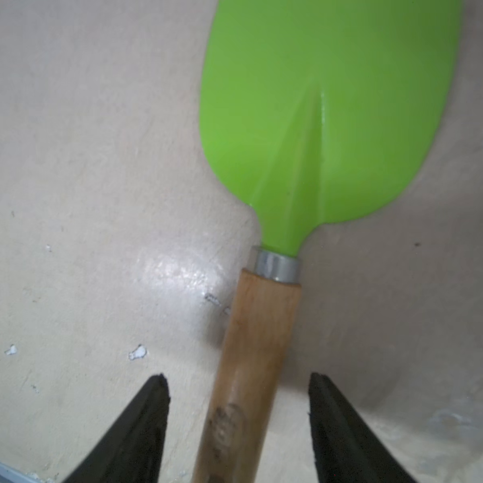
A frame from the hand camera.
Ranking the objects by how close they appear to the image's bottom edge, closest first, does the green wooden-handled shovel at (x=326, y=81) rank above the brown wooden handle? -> no
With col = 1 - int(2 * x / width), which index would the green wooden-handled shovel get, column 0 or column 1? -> column 0
